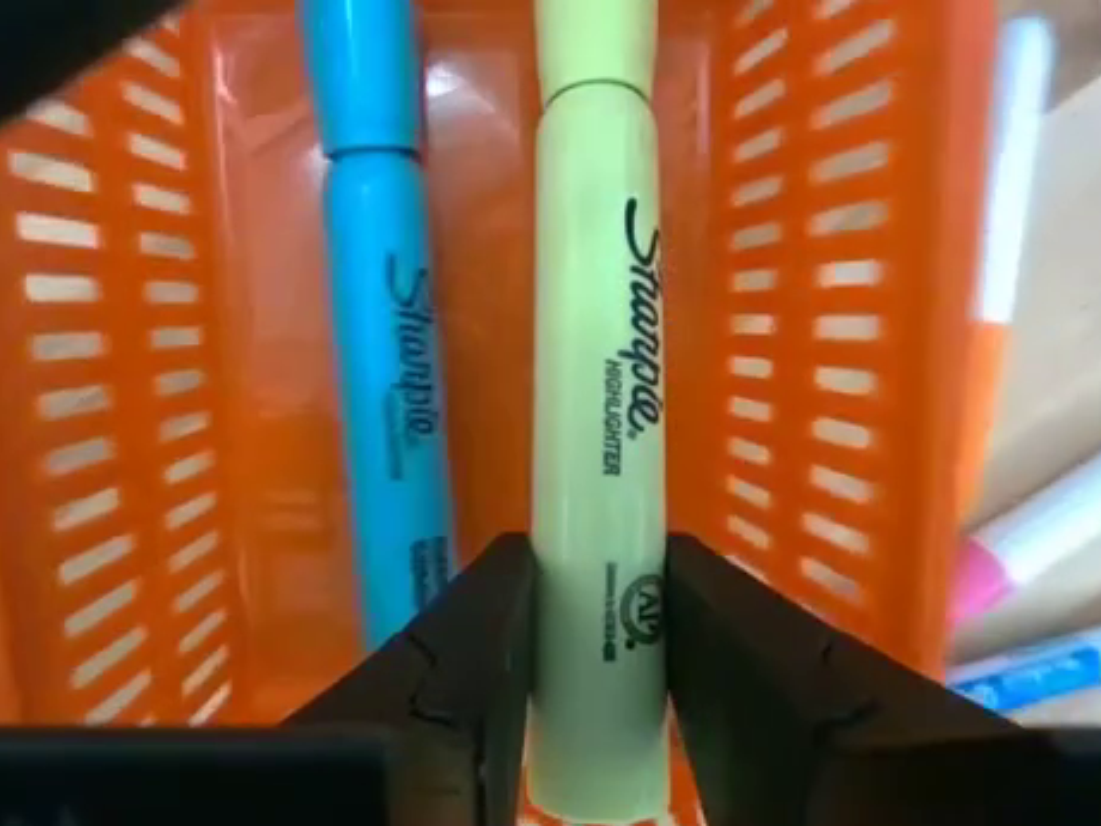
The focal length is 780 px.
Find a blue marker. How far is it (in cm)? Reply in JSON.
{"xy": [362, 39], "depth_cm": 11.4}
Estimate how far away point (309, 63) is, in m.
0.12
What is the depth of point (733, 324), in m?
0.13
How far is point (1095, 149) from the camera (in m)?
0.14
